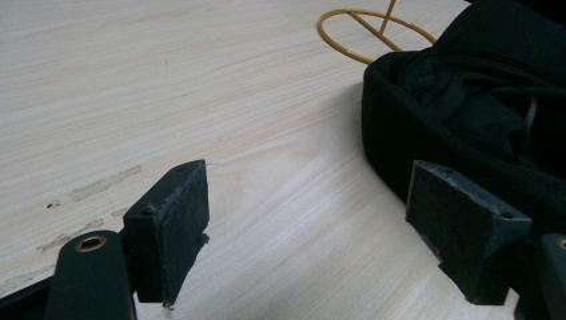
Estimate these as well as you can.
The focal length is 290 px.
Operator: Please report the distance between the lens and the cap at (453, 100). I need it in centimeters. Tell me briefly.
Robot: The cap at (453, 100) has a depth from the camera of 23.4 centimeters.
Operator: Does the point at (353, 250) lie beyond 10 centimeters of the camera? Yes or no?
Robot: Yes
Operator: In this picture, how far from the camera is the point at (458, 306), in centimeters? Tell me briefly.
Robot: In camera coordinates, the point at (458, 306) has a depth of 15.4 centimeters.
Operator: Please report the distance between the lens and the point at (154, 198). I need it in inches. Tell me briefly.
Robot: The point at (154, 198) lies at roughly 2.9 inches from the camera.
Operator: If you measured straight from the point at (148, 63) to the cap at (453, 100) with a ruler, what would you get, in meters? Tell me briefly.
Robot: The cap at (453, 100) lies at a distance from the point at (148, 63) of about 0.265 meters.
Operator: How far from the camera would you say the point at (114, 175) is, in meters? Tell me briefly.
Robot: From where the picture was taken, the point at (114, 175) is about 0.178 meters away.
